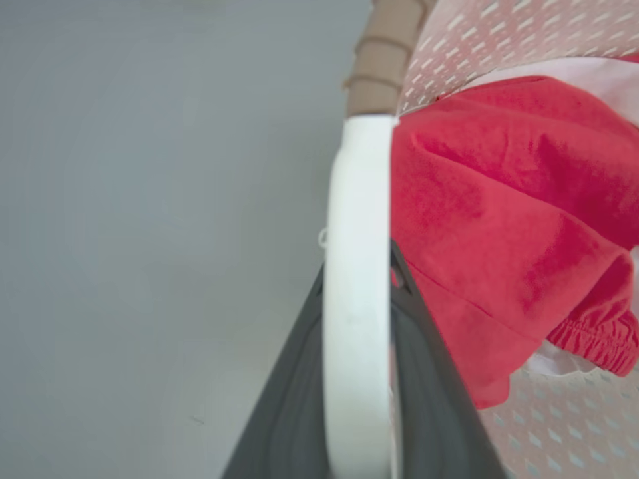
The camera is separated from the point at [428, 205] by 123mm.
The distance between the lens and the point at [197, 147] is 254mm.
The distance from the camera to the point at [35, 68] comes out to 257mm.
The point at [529, 228] lies at a distance from the point at [186, 210] of about 224mm.
The camera is separated from the point at [186, 210] by 250mm.
The vector from the point at [35, 68] to the point at [197, 147] has a length of 143mm.
The point at [582, 307] appears at a camera distance of 140mm.
